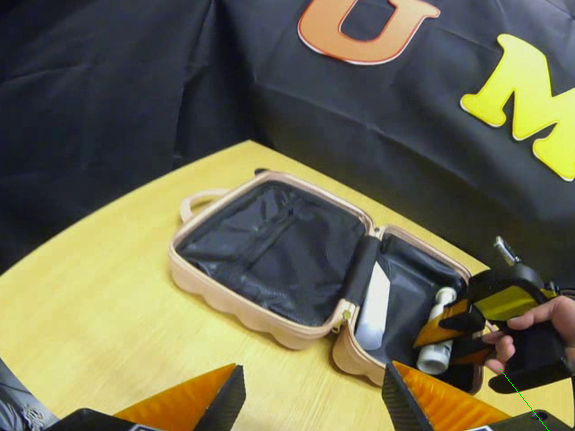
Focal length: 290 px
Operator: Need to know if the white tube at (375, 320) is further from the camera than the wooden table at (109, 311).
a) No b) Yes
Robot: b
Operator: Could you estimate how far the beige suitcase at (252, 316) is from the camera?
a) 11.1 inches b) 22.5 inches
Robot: a
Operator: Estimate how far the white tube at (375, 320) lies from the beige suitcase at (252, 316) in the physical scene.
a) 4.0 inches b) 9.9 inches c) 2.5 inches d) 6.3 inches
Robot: d
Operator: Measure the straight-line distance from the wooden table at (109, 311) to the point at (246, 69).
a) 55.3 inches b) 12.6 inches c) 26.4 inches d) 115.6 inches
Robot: c
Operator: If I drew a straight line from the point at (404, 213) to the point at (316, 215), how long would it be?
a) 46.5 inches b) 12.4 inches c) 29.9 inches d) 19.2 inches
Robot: b
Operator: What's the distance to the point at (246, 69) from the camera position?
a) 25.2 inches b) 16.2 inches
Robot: a
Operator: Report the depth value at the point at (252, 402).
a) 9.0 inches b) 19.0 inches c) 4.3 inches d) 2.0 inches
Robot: a
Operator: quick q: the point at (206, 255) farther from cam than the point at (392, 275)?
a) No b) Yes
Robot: a
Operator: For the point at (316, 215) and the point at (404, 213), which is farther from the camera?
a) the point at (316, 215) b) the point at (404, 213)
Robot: b
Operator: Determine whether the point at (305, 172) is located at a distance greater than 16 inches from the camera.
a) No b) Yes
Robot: b
